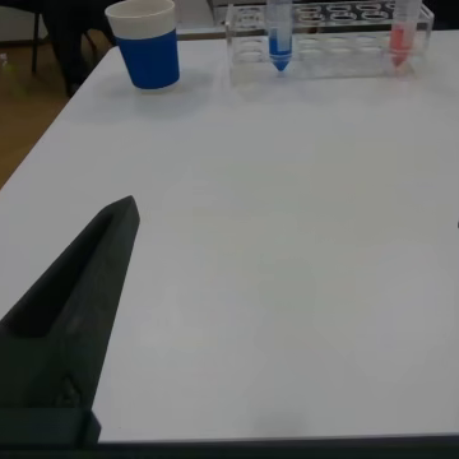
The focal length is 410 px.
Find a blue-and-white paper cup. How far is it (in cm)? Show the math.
Pixel: (142, 18)
Opposite edges: (119, 46), (176, 42)
Apparent size = sqrt((176 - 119)^2 + (46 - 42)^2) = 57 px
Physical size: about 6.4 cm
Depth = focal length * physical size / apparent size = 410 * 6.4 / 57 = 46.0 cm
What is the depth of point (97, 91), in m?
0.513
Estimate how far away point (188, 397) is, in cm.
22.4
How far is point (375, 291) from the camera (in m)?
0.270
